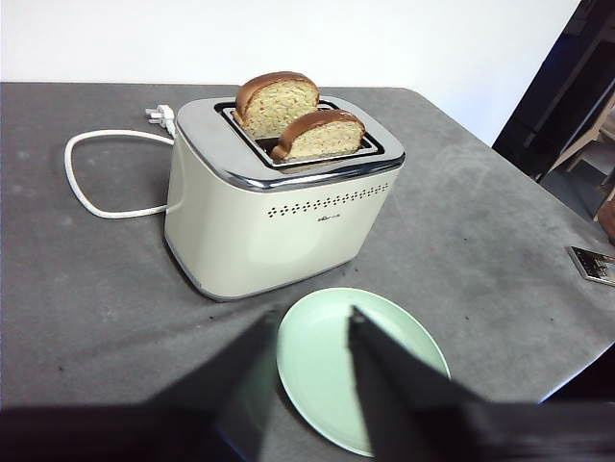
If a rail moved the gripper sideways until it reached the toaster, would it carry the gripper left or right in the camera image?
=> left
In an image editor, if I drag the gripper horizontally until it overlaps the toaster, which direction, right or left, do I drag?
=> left
